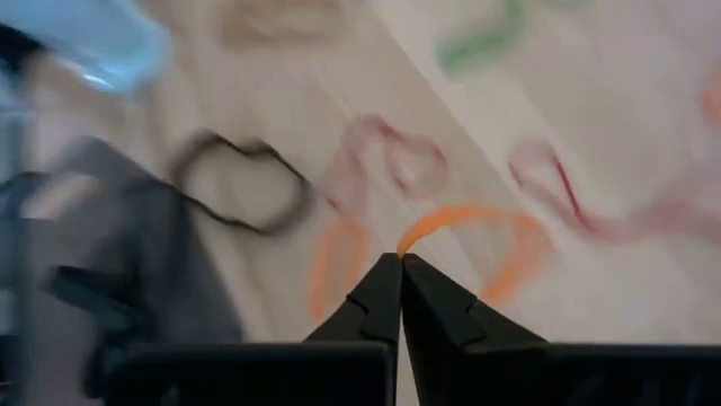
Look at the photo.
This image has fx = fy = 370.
<question>Does the gap between the lens and the spot at pixel (247, 37) exceed 83cm? Reply YES or NO.</question>
<answer>NO</answer>
<question>Would you say the spot at pixel (539, 117) sits under 50cm away from the camera? Reply YES or NO.</question>
<answer>YES</answer>
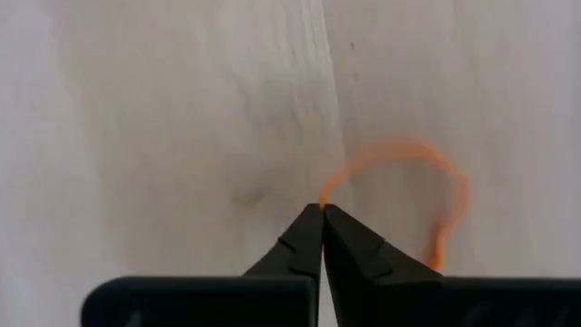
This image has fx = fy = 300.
<question>Does the gap between the lens and the spot at pixel (239, 20) exceed 5cm? Reply YES or NO.</question>
<answer>YES</answer>
<question>Would you say the spot at pixel (302, 224) sits under 5cm away from the camera? Reply YES or NO.</question>
<answer>NO</answer>
